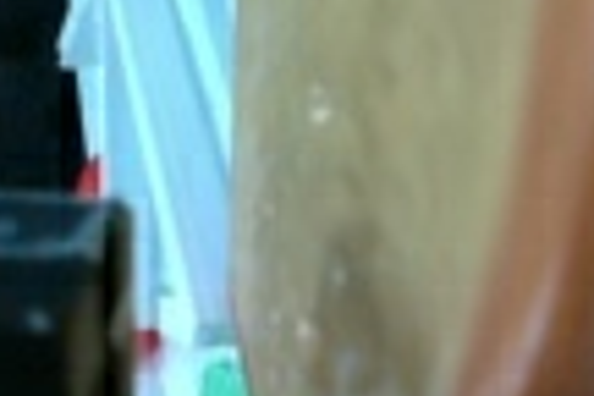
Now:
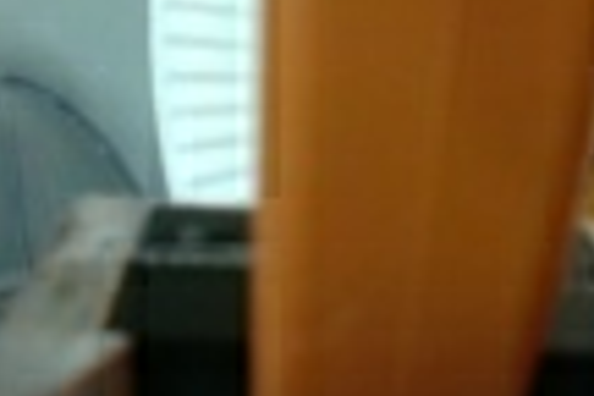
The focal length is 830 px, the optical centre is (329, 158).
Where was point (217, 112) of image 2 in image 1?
out of view
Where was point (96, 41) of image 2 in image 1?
out of view
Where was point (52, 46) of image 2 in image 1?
out of view
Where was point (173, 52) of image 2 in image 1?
out of view
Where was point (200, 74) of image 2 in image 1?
out of view
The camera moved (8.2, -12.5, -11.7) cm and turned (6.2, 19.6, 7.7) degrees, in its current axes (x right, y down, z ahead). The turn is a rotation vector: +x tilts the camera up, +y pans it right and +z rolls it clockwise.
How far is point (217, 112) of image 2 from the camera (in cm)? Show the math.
Match in image 1: out of view, so can't triangulate
Depth by eye ≈ 20.4 cm
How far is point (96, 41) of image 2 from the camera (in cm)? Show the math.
Match in image 1: out of view, so can't triangulate
Depth by eye ≈ 26.6 cm
